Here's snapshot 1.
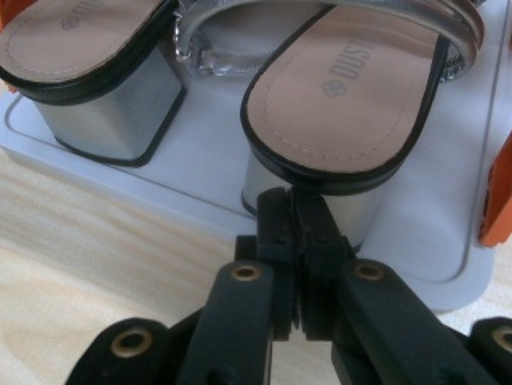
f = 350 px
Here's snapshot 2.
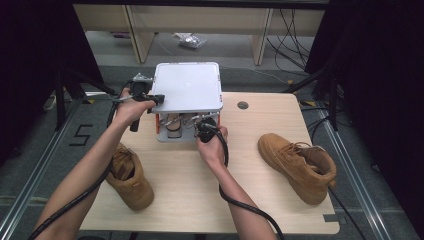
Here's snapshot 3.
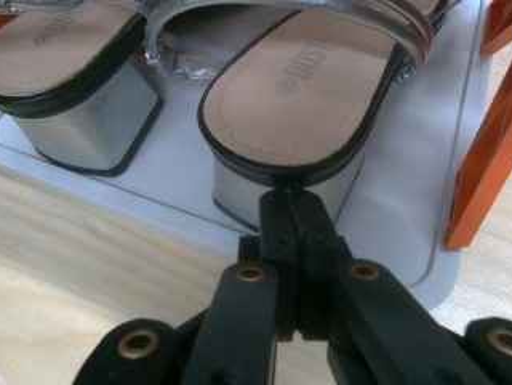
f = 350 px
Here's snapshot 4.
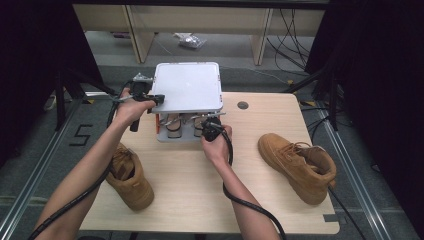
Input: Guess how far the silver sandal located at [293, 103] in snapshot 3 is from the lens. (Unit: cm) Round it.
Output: 10
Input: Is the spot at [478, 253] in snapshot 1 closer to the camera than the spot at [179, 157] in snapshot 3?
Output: Yes.
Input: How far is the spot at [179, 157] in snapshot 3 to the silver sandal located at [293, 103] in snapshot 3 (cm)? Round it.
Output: 8
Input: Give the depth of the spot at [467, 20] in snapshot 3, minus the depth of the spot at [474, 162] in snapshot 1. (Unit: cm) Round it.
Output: 4
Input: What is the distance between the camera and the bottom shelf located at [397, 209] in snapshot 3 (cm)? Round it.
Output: 14
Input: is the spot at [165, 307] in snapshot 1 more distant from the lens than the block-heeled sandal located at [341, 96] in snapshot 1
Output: Yes.
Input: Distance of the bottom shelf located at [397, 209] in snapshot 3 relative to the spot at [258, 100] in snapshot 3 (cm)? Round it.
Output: 8
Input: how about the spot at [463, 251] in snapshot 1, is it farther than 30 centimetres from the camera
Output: No.
